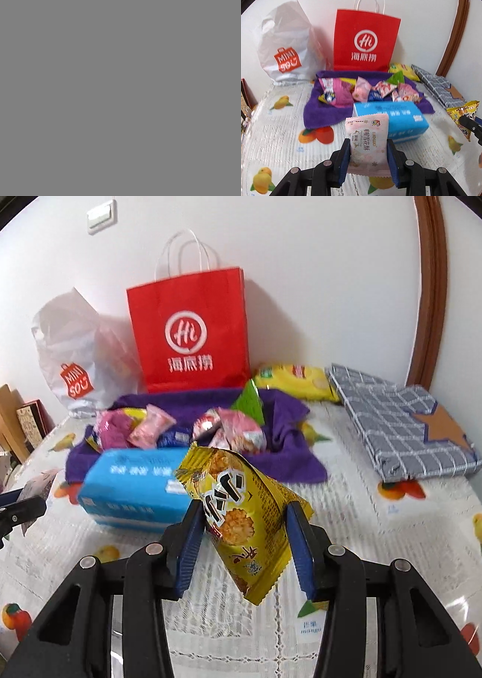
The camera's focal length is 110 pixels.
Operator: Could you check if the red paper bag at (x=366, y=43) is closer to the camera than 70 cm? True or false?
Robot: true
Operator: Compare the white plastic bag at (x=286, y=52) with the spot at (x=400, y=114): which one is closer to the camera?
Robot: the spot at (x=400, y=114)
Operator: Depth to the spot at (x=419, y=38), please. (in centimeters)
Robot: 49.2 cm
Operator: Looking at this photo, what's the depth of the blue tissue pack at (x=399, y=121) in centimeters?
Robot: 20.5 cm
